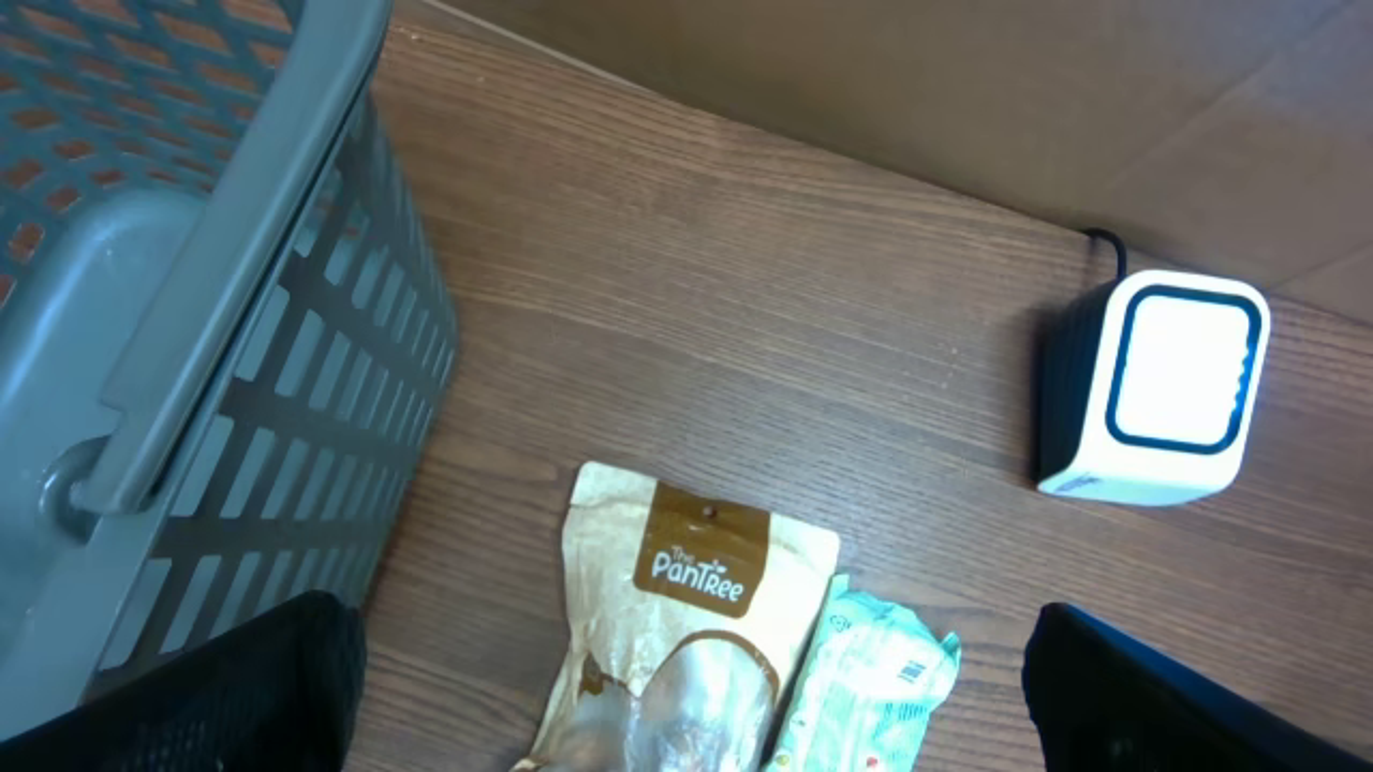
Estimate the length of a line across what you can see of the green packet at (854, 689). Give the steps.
Real size ≈ 7.4 cm
Opposite edges: (801, 671), (929, 716)
Size in pixels = √((929 - 801)² + (716 - 671)²) = 136 px
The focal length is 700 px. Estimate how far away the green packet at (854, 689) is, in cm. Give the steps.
Depth = focal length × real size / size in pixels = 700 × 7.4 / 136 = 38.1 cm
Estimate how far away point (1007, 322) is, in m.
0.445
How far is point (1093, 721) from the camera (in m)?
0.081
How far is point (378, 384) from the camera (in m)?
0.286
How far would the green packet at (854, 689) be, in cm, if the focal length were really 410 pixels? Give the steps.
Depth = focal length × real size / size in pixels = 410 × 7.4 / 136 = 22.3 cm
